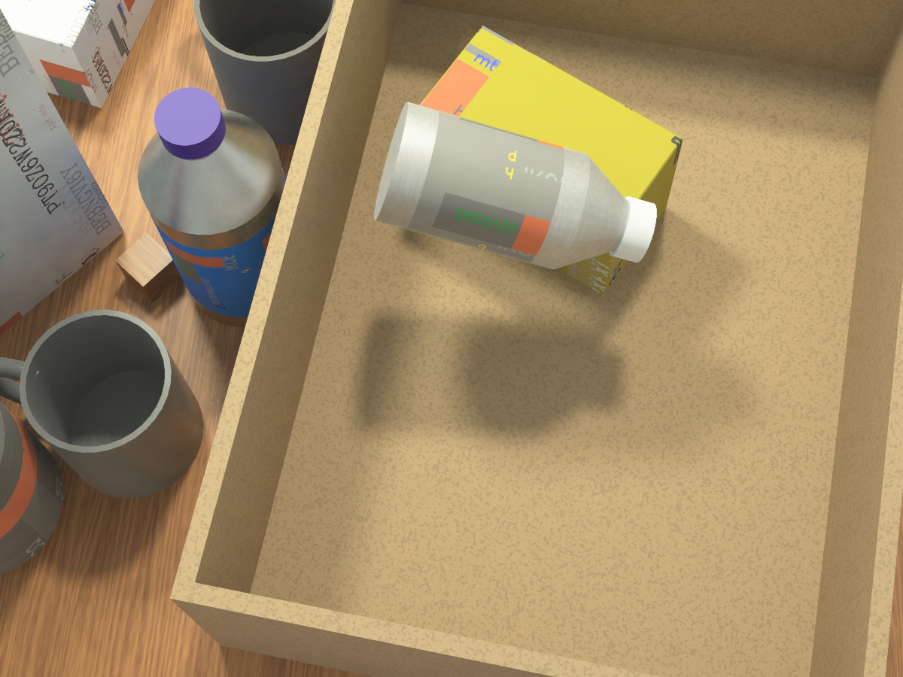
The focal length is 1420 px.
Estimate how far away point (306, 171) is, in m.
0.679
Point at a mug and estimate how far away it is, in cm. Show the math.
Position in the image: (107, 401)
Edges: (46, 332), (184, 472)
Size in the image = √((184 − 46)² + (472 − 332)²) = 197 px
Real size ≈ 10.6 cm
Depth = focal length × real size / size in the image = 1420 × 10.6 / 197 = 76.4 cm
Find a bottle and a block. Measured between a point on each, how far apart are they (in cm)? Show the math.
Bottle: at (212, 198), depth ≈ 66.0 cm
Block: at (148, 268), depth ≈ 76.9 cm
Difference across the image ≈ 6.0 cm
Depth difference = 76.9 − 66.0 = 10.9 cm
Total distance = √(difference across the image² + depth difference²) = √(6.0² + 10.9²) = 12.4 cm
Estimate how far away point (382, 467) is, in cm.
74.5
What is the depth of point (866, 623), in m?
0.597
